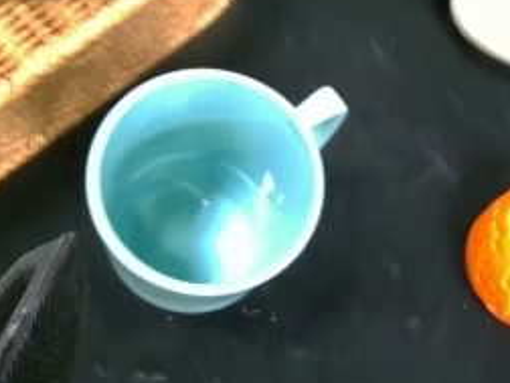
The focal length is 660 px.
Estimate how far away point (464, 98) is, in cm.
35.4
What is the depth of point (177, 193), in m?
0.303
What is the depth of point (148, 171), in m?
0.280
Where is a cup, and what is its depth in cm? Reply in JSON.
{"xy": [207, 177], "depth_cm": 29.9}
